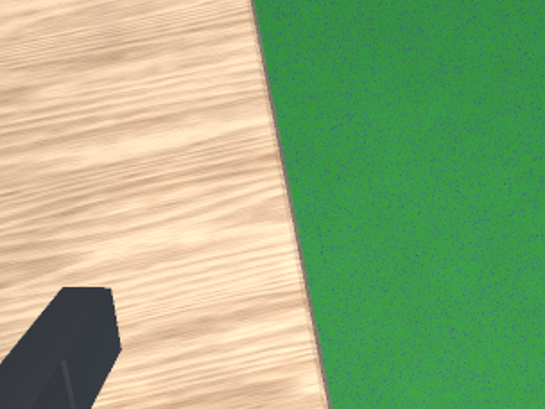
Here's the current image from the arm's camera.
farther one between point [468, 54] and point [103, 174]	point [468, 54]
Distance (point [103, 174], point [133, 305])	6.7 centimetres
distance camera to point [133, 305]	37.9 centimetres
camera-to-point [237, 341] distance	36.7 centimetres
